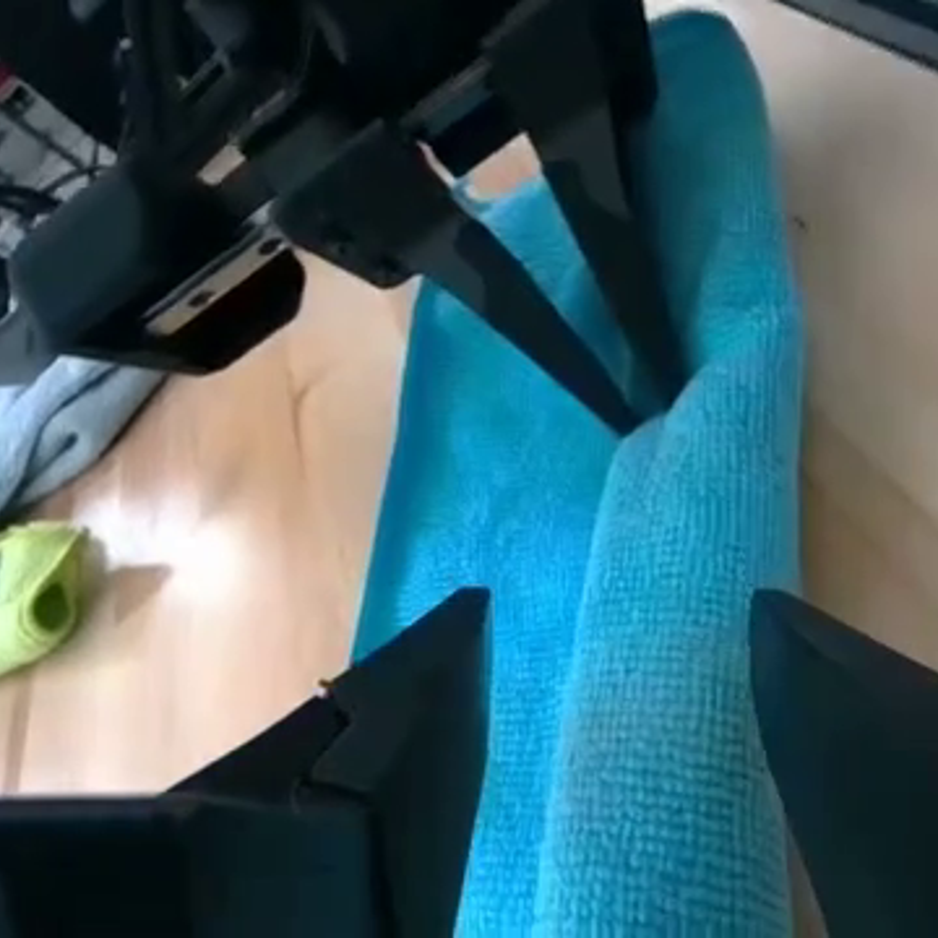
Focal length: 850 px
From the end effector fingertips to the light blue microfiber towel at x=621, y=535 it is 3 centimetres.
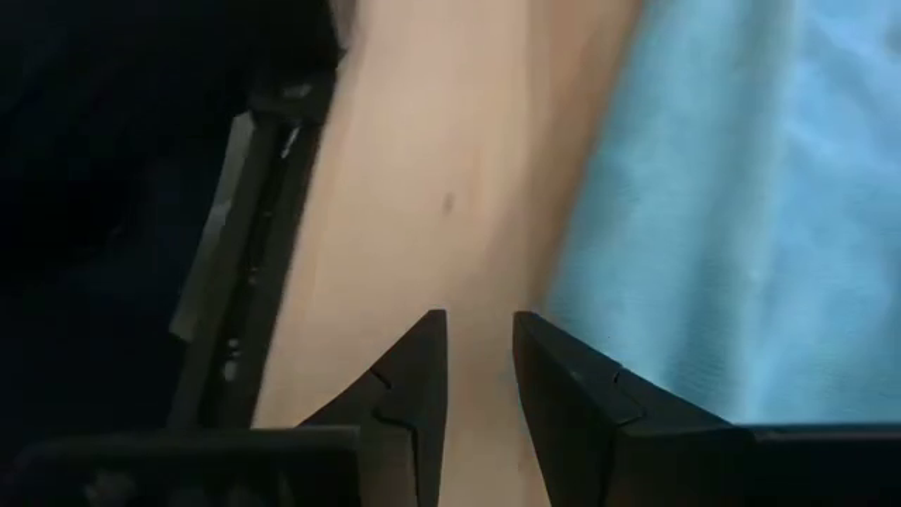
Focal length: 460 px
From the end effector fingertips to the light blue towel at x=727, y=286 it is 8 centimetres.
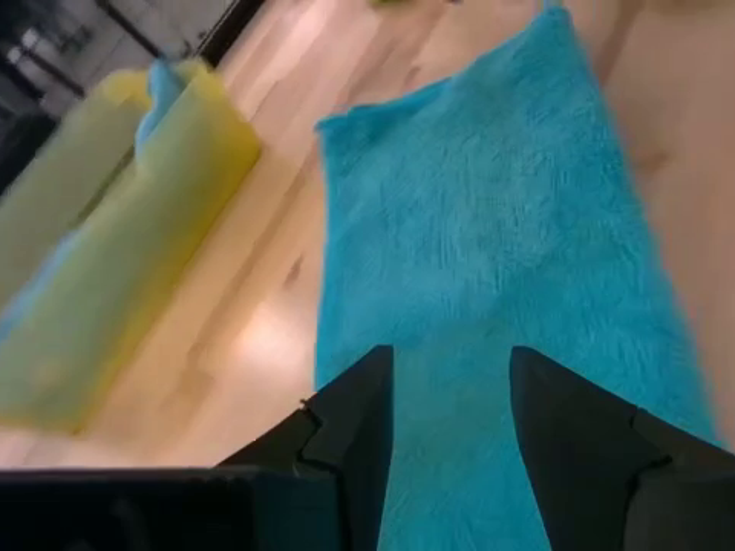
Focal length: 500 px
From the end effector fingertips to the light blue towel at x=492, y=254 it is 11 centimetres.
